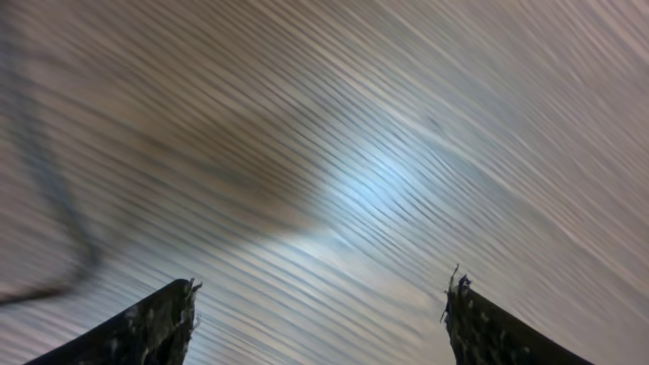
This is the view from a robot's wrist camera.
What depth would a depth sensor at the camera report for the spot at pixel [250, 304]?
Answer: The spot at pixel [250, 304] sits about 204mm away.
Less than 300mm between the lens and the spot at pixel [497, 190]? Yes or no?
Answer: yes
What depth does the camera see the spot at pixel [290, 142] at?
Answer: Roughly 191mm.
what is distance of the spot at pixel [76, 214] to the camera
Answer: 180mm from the camera.
depth from camera for the spot at pixel [60, 89]
Answer: Around 169mm.
From this vantage point, how far off is the spot at pixel [321, 16]?
Answer: The spot at pixel [321, 16] sits about 183mm away.
